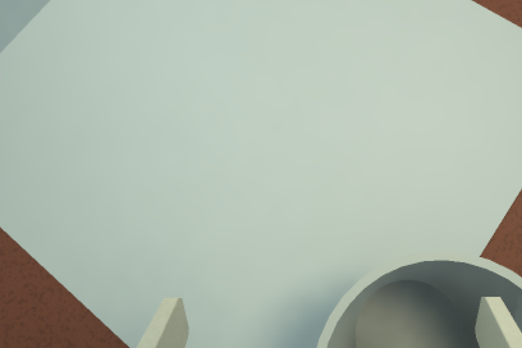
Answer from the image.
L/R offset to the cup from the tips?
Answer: 5.3cm right
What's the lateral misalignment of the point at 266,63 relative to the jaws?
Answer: 3.7cm left
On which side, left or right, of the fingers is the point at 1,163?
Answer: left
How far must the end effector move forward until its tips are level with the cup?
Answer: 5.1cm
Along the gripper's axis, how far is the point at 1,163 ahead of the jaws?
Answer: 11.6cm
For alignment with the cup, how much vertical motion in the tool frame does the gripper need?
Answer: 6.6cm down
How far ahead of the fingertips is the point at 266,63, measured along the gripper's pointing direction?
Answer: 14.8cm
